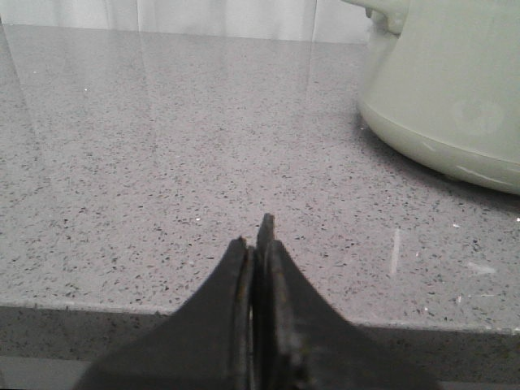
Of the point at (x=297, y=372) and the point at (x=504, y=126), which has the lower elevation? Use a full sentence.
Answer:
Of the point at (x=297, y=372) and the point at (x=504, y=126), the point at (x=504, y=126) is lower.
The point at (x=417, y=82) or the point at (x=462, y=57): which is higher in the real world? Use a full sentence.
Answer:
The one that's higher is the point at (x=462, y=57).
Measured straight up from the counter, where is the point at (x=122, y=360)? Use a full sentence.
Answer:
Measured up from the counter, the point at (x=122, y=360) is at 9.3cm.
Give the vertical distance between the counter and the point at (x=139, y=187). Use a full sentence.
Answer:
The point at (x=139, y=187) is 0.0cm above the counter.
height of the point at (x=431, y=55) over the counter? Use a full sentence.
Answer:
Measured up from the counter, the point at (x=431, y=55) is at 8.8cm.
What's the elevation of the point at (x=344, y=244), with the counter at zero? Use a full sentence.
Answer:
Relative to the counter, the height of the point at (x=344, y=244) is 0.0cm.
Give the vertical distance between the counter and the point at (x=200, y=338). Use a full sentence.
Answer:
Relative to the counter, the height of the point at (x=200, y=338) is 8.9cm.
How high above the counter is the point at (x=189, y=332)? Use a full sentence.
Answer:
Measured up from the counter, the point at (x=189, y=332) is at 8.8cm.
